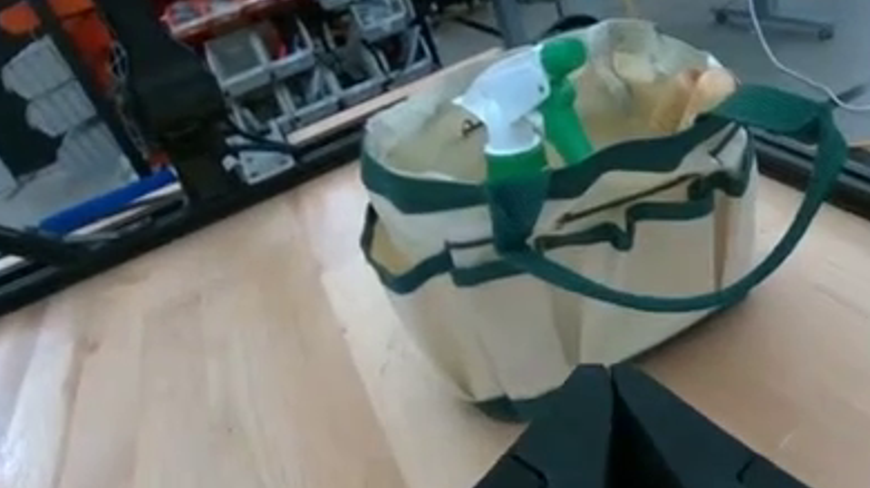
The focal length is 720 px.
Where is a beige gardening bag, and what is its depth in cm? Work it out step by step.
Location: (545, 272)
Endpoints: (386, 288), (798, 95)
Apparent span = sqrt((798 - 386)**2 + (288 - 95)**2) = 455 px
Actual span ~ 18.6 cm
Depth = focal length * actual span / apparent span = 720 * 18.6 / 455 = 29.4 cm
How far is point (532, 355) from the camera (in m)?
0.343
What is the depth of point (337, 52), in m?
2.288
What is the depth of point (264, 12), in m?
2.147
